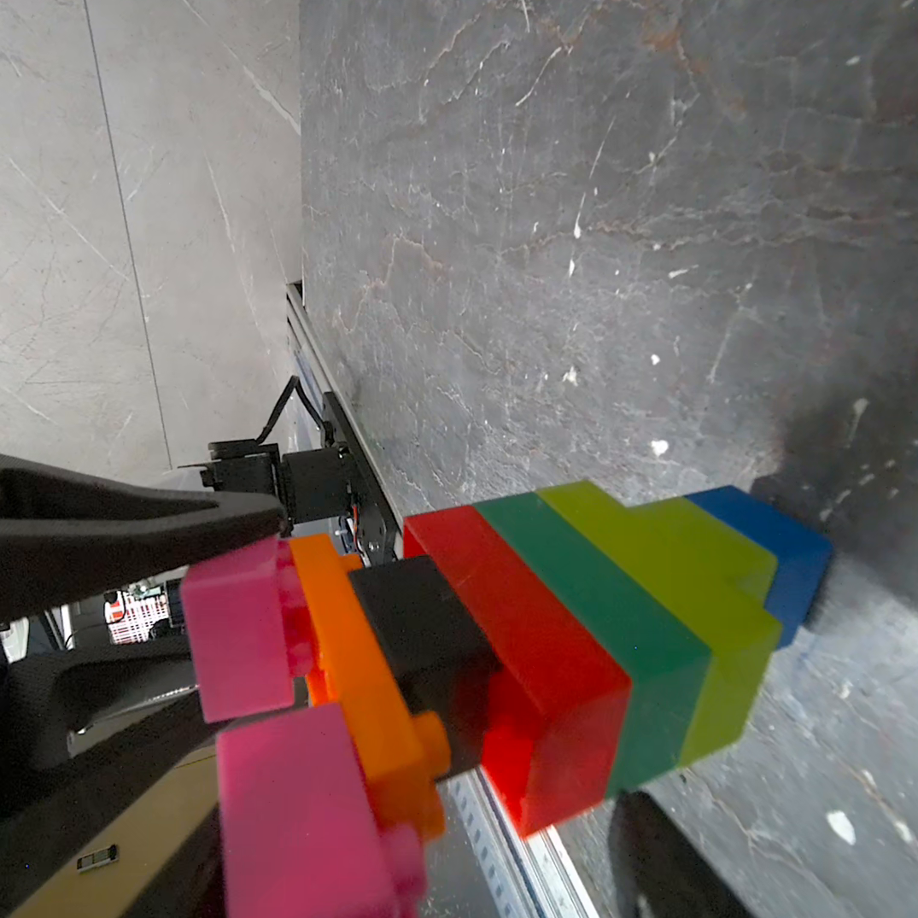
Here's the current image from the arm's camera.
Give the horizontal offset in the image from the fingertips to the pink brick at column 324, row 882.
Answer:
It comes to 0.6 in to the left.
